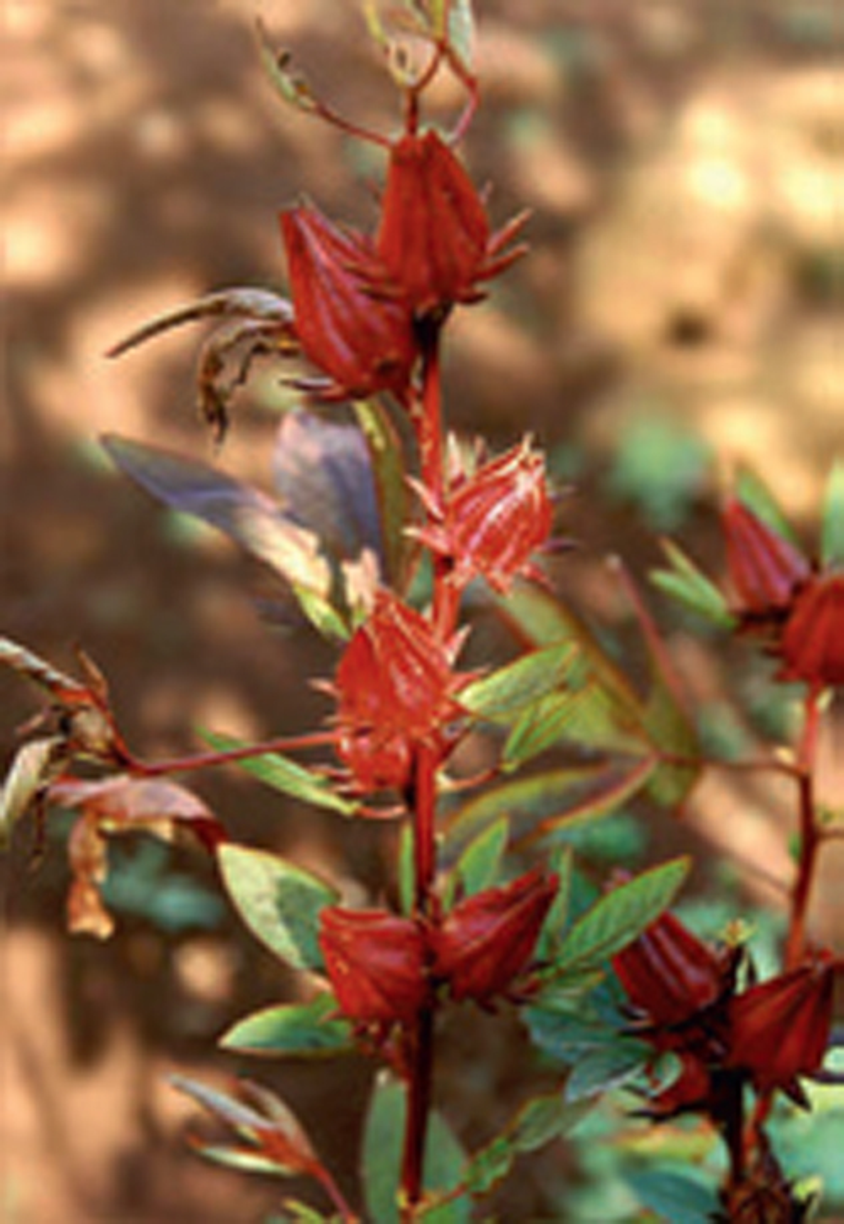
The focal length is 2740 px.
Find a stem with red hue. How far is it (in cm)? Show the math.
Position in the image: (422, 804)
Edges: (409, 1223), (436, 324)
Size in the image = √((436 - 409)² + (1223 - 324)²) = 899 px
True size ≈ 21.6 cm
Distance = focal length × true size / size in the image = 2740 × 21.6 / 899 = 65.8 cm
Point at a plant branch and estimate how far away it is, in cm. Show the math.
Position in the image: (806, 831)
Edges: (792, 966), (816, 686)
Size in the image = √((816 - 792)² + (966 - 686)²) = 281 px
True size ≈ 7.5 cm
Distance = focal length × true size / size in the image = 2740 × 7.5 / 281 = 73.1 cm
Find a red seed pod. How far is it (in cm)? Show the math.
Position in the image: (392, 694)
Edges: (377, 789), (404, 603)
Size in the image = √((404 - 377)² + (789 - 603)²) = 188 px
True size ≈ 4.3 cm
Distance = focal length × true size / size in the image = 2740 × 4.3 / 188 = 62.7 cm
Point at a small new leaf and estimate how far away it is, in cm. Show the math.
Position in the image: (620, 917)
Edges: (556, 971), (687, 860)
Size in the image = √((687 - 556)² + (971 - 860)²) = 172 px
True size ≈ 4.1 cm
Distance = focal length × true size / size in the image = 2740 × 4.1 / 172 = 65.3 cm
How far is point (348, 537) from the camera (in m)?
0.717
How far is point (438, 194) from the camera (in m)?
0.620
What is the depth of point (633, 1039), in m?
0.665
